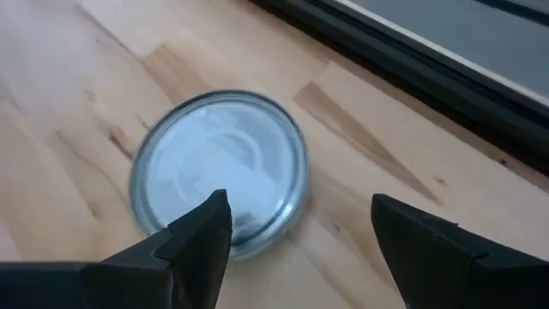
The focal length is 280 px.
hand lateral shift for the small round tin seen at (224,144) (cm): left 3.7
depth to the small round tin seen at (224,144) (cm): 13.8
Wrist-cam up/down from the gripper axis toward the small round tin seen at (224,144): up
